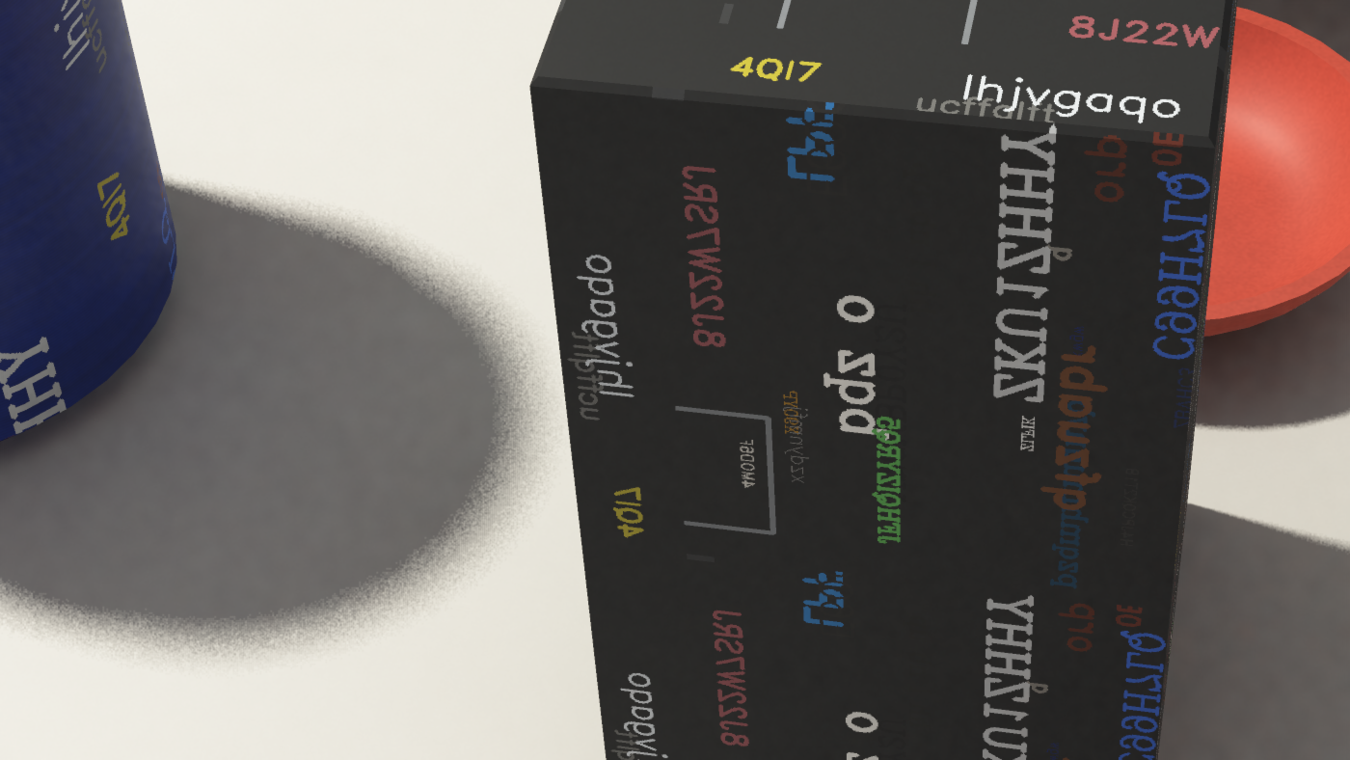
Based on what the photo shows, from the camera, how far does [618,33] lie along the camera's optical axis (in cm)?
32.6

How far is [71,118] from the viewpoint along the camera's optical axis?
0.440 metres

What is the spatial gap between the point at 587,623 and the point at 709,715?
0.049 m

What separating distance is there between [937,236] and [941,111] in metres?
0.017

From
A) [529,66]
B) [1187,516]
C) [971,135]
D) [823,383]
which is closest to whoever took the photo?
[971,135]

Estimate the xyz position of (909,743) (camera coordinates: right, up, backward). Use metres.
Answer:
(0.030, -0.047, -0.388)

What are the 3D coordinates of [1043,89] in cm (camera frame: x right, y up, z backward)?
(3.9, 3.1, -31.5)

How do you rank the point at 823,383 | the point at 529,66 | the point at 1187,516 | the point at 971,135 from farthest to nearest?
the point at 529,66
the point at 1187,516
the point at 823,383
the point at 971,135

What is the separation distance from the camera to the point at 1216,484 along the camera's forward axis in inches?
17.75

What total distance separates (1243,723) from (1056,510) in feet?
0.270

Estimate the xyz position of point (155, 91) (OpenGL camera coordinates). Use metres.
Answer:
(-0.092, 0.051, -0.530)

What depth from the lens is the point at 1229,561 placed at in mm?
440

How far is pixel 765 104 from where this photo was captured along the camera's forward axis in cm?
31.7

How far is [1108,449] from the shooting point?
343mm

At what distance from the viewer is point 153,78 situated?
533 mm

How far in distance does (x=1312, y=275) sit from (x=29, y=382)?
196 millimetres

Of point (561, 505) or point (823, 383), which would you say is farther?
point (561, 505)

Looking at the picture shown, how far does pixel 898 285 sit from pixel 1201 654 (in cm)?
12.0

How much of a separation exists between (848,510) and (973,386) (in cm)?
2.8

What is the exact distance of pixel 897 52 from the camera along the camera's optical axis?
1.052 ft

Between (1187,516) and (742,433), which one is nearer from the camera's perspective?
(742,433)

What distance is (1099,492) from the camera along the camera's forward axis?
0.348 metres
